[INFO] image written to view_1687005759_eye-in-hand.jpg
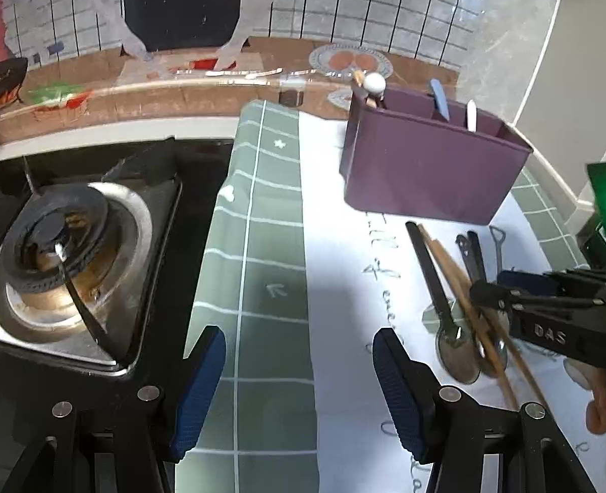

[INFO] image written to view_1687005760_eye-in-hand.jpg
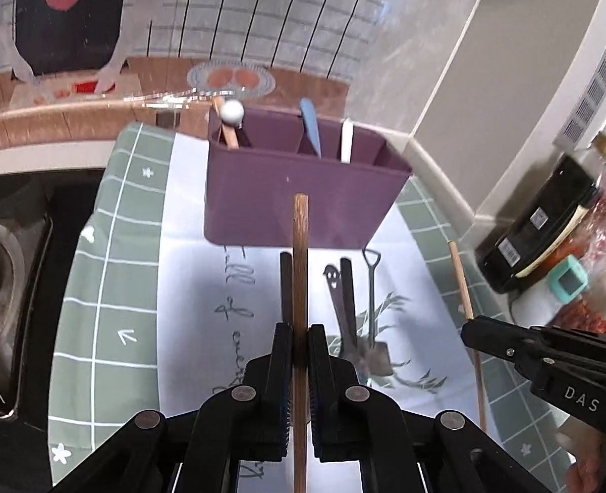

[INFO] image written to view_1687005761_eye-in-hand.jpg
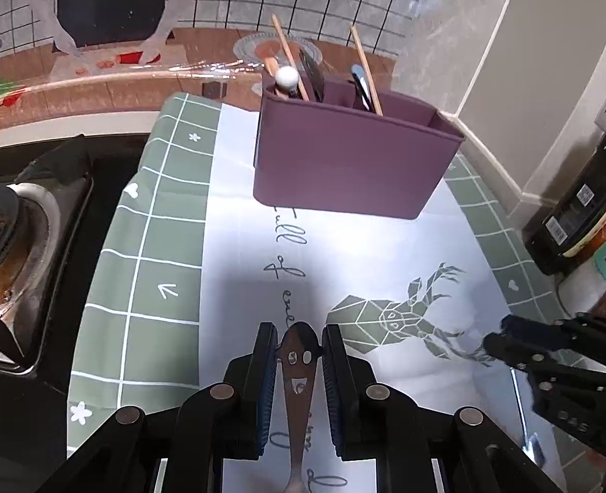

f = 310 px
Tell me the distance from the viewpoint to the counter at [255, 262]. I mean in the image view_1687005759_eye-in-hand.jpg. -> I'd say 23.7 centimeters.
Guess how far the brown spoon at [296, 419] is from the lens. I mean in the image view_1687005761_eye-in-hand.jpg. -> 11.5 centimeters or so.
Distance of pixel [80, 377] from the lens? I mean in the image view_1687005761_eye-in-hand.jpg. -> Its depth is about 13.8 centimeters.
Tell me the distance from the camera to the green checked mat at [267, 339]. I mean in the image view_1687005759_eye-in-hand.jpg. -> I'd estimate 19.9 centimeters.
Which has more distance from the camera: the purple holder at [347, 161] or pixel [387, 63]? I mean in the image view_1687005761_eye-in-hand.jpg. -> Pixel [387, 63], I'd say.
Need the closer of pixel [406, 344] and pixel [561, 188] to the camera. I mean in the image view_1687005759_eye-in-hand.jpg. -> pixel [406, 344]
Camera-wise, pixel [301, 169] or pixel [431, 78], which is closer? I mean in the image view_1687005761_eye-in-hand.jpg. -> Should be pixel [301, 169].
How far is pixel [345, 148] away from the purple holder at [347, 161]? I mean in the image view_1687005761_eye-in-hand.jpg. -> Roughly 1.4 centimeters.
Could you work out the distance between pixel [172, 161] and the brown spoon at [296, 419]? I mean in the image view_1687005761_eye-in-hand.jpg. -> It comes to 26.2 centimeters.
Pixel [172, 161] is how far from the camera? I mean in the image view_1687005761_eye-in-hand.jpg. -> That's 28.3 centimeters.
